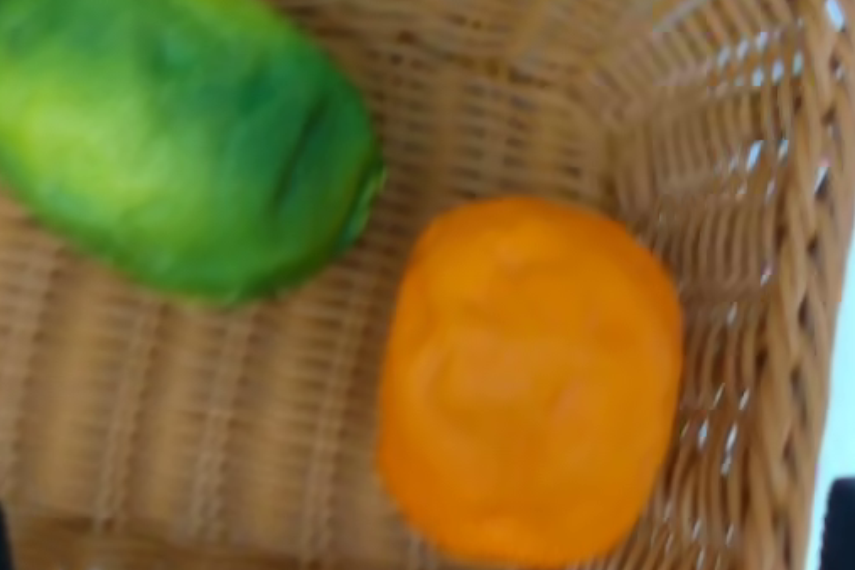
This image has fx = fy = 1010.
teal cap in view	no
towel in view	no
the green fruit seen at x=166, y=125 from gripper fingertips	102 mm
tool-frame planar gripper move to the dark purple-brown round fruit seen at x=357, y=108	dark purple-brown round fruit not found
